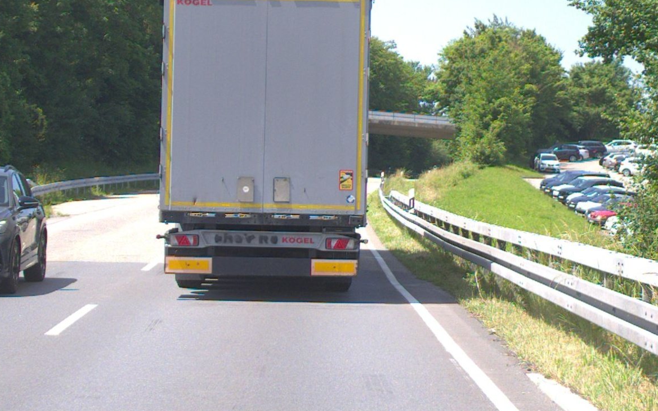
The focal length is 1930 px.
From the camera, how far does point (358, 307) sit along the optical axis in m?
22.5

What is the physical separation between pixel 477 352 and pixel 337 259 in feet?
21.6

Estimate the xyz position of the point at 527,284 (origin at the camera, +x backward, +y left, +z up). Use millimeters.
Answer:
(-24266, -2492, -985)

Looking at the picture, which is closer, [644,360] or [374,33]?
[644,360]

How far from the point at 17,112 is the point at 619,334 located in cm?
6057

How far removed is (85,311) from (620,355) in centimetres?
742

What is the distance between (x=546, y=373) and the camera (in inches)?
588

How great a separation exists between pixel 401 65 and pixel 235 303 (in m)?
3.44

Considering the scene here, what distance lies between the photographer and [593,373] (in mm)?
13363

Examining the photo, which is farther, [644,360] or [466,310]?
[466,310]

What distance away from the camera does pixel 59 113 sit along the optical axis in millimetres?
74275

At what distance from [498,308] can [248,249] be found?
3.51 m

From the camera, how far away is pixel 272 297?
23653 mm

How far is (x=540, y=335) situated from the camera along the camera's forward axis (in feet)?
57.0

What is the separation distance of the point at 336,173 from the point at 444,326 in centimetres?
391

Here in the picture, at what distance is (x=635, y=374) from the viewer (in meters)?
13.0

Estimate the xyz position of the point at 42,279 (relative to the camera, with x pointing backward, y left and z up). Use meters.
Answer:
(-25.42, 3.78, -0.98)

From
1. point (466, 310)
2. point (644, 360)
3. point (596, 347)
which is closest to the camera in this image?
point (644, 360)

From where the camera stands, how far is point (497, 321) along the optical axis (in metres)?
20.3

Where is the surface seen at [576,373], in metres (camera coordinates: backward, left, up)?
(-14.10, -1.81, -1.22)

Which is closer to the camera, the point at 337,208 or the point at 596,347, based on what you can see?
the point at 596,347

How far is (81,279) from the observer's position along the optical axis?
26.3m

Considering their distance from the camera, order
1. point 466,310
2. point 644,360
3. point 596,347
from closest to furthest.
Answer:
1. point 644,360
2. point 596,347
3. point 466,310
